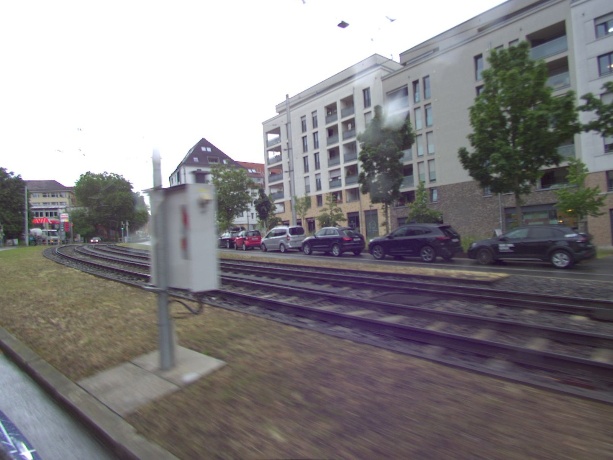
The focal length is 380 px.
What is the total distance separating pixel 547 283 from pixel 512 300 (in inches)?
81.8

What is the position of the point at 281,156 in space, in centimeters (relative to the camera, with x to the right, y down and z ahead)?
(-385, -1111, 5936)

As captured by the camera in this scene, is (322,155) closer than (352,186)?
No

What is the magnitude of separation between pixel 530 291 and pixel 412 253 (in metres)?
8.43

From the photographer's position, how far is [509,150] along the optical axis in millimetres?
16061

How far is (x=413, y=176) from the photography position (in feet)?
137

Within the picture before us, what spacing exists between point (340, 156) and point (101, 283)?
42562 millimetres

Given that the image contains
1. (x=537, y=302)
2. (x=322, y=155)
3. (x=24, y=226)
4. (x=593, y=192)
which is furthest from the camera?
(x=24, y=226)

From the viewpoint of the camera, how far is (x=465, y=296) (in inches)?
286

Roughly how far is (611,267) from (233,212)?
32612 millimetres

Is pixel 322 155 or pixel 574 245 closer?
pixel 574 245

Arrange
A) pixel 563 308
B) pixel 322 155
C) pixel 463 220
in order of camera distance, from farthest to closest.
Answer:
pixel 322 155
pixel 463 220
pixel 563 308

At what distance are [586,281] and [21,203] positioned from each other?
7957 cm

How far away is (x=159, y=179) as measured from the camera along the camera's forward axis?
140 inches

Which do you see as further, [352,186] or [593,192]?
[352,186]

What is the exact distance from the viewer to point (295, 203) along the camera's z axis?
2951 cm

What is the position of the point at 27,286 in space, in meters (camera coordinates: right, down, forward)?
(-7.05, 1.38, 9.55)

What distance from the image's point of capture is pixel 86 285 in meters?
9.36

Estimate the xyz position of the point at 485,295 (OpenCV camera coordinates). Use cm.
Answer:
(393, 140, 846)

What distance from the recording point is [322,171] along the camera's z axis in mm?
52615

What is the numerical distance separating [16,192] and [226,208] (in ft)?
168

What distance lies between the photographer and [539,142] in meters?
15.9

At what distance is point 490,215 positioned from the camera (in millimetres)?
35874
